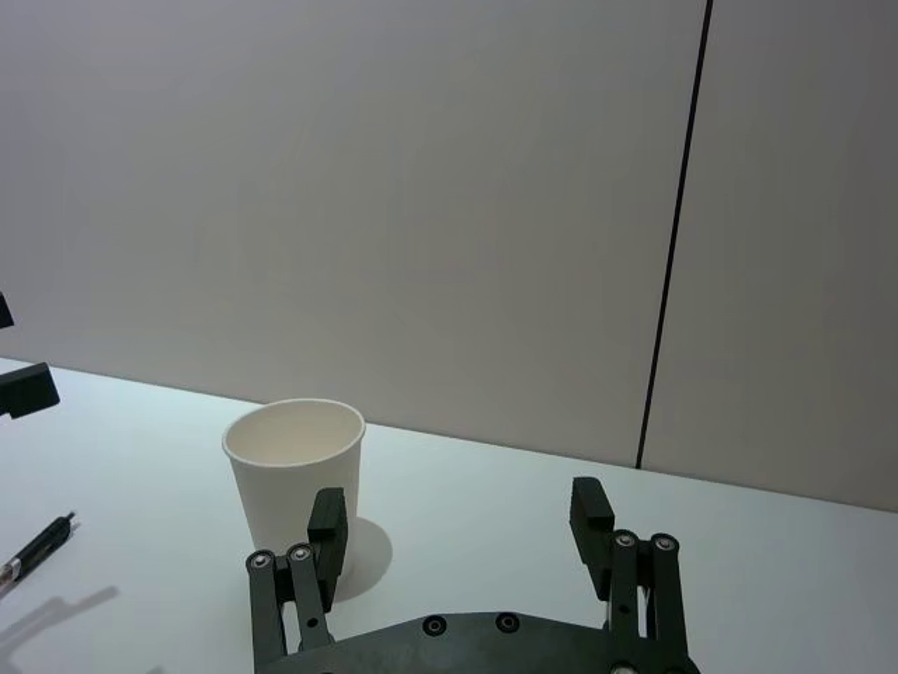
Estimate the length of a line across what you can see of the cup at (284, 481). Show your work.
Actual size ≈ 7.6 cm
Opposite edges: (235, 476), (356, 489)
Size in the image = sqrt((356 - 235)^2 + (489 - 476)^2) = 122 px
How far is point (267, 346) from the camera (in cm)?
59.4
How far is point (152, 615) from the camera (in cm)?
35.4
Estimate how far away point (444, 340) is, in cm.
53.2
